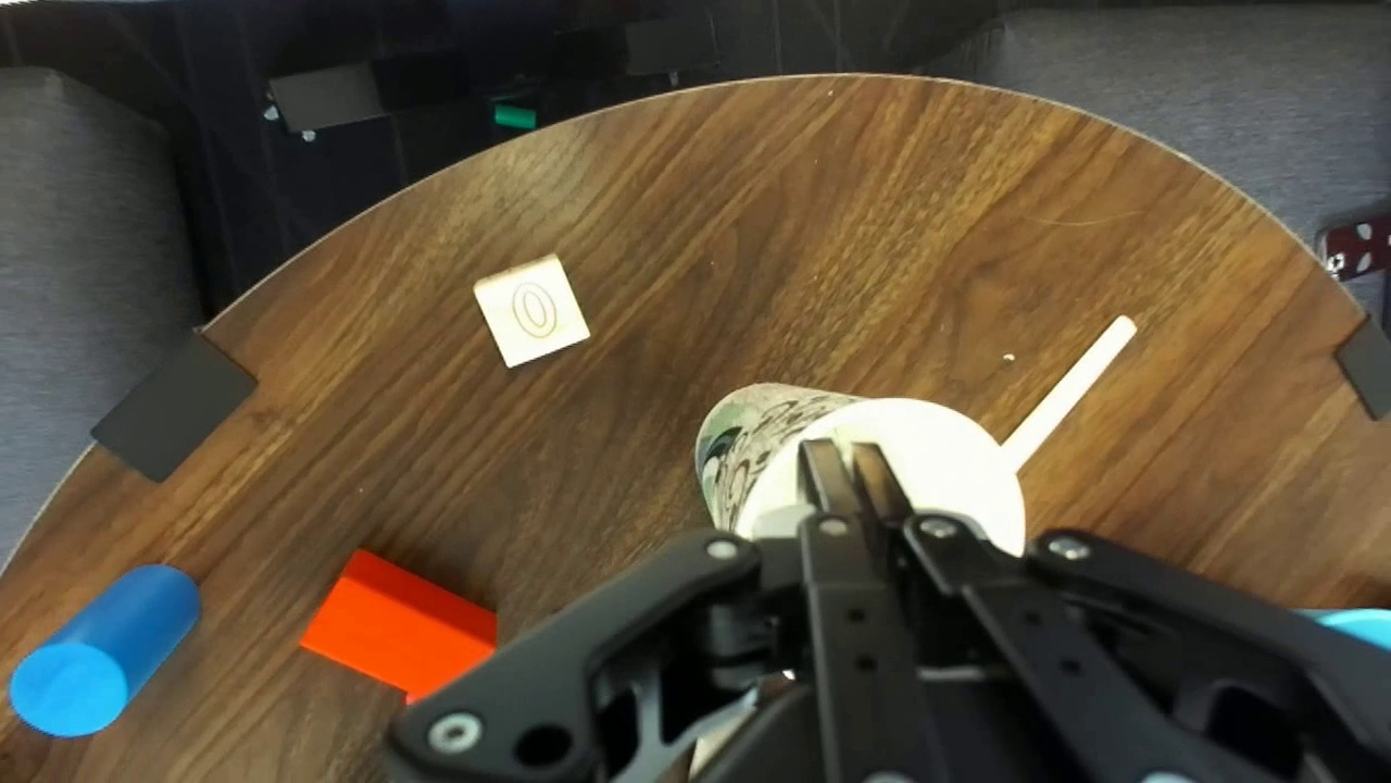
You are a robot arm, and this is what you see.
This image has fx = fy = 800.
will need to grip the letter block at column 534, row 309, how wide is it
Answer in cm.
3

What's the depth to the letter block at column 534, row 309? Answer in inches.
11

